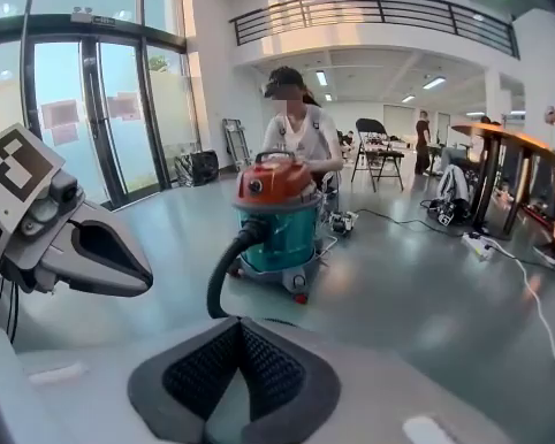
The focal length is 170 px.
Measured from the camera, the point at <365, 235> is 40in away.
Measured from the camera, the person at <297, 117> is 38in away.
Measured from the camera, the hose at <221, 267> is 15in away.
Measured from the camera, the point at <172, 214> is 56in away.
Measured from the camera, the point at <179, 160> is 94in away.
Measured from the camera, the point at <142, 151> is 76in away.
